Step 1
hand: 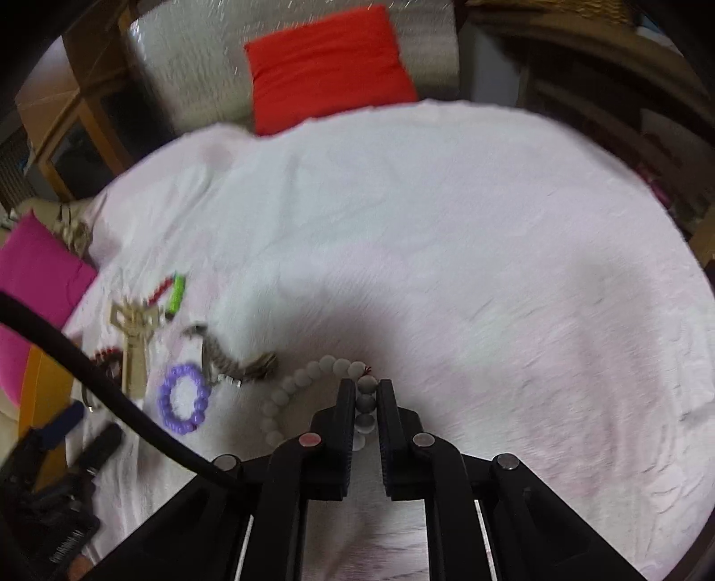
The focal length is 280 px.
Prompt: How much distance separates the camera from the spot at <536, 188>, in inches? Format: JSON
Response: {"result_in": 8.4}

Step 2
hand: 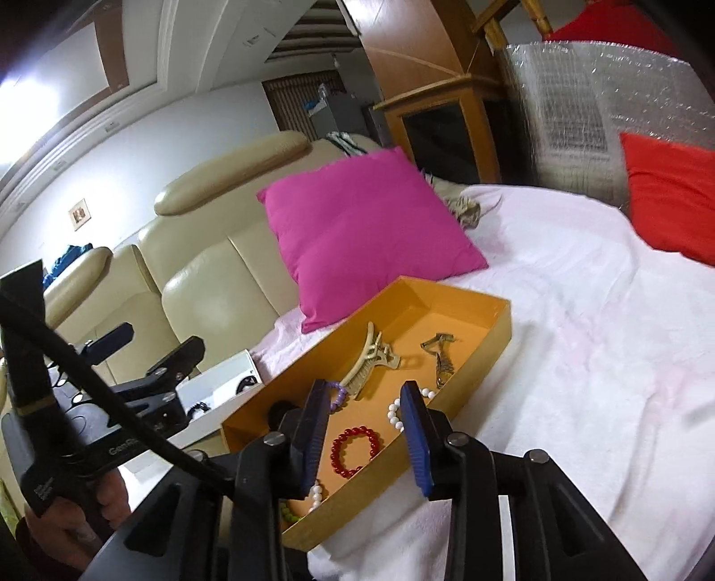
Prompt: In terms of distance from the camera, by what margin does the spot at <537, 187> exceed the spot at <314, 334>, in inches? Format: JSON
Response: {"result_in": 11.3}

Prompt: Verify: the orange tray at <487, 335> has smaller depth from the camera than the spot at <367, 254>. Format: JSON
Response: {"result": true}

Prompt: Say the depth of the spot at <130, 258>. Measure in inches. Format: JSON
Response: {"result_in": 25.1}

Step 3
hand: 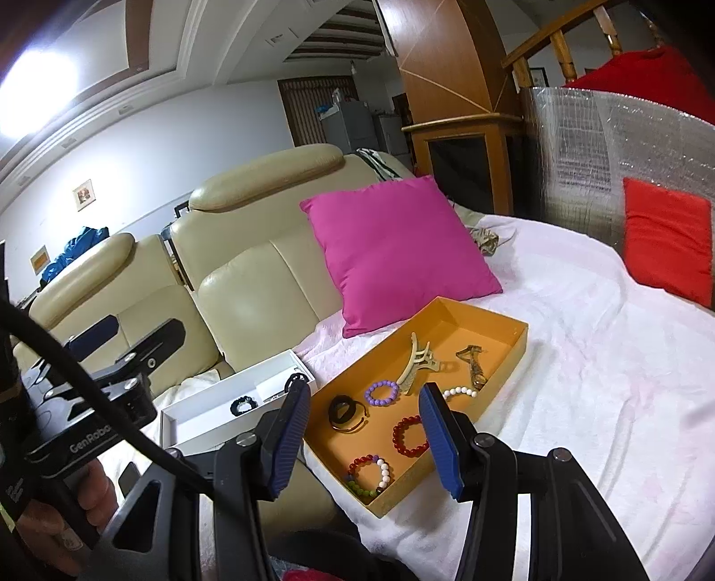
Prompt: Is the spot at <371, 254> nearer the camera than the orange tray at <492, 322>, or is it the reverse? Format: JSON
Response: {"result": "orange tray at <492, 322>"}

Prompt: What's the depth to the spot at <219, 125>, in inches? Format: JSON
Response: {"result_in": 113.4}

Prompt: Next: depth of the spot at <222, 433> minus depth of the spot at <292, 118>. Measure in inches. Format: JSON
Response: {"result_in": -121.2}

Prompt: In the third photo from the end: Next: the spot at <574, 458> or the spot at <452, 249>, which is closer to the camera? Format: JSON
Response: {"result": "spot at <574, 458>"}

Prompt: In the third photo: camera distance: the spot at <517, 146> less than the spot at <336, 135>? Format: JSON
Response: {"result": true}

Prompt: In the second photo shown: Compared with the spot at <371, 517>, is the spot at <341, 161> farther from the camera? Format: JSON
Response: {"result": true}

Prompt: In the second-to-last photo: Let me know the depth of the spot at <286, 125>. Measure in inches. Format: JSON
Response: {"result_in": 138.0}

